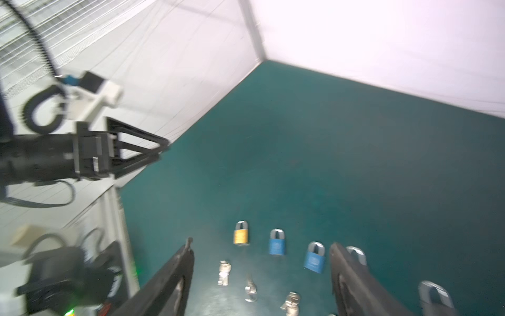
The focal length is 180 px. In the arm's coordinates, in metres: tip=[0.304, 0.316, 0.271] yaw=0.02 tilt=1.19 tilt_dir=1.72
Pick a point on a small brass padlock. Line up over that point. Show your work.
Small brass padlock: pixel (241, 236)
Where the gripper would land: (311, 292)
Error right in the image ≈ -0.123 m
Error up in the image ≈ 0.089 m
Image right, in the arm's axes = (cos(yaw), sin(yaw)) = (cos(0.02), sin(0.02)) = (1.000, 0.020)
Image up, in the arm's axes = (-sin(yaw), cos(yaw)) = (-0.020, 1.000)
Move = error right * image right + error up * image up = -0.123 * (1.000, 0.020) + 0.089 * (-0.020, 1.000) = (-0.125, 0.087) m
Goal = tip + move = (0.304, 0.316) + (-0.125, 0.087) = (0.179, 0.403) m
Distance to move = sqrt((-0.125)^2 + 0.087^2) = 0.152 m
Lined up before the move (within 0.02 m)? 0.152 >= 0.02, so no
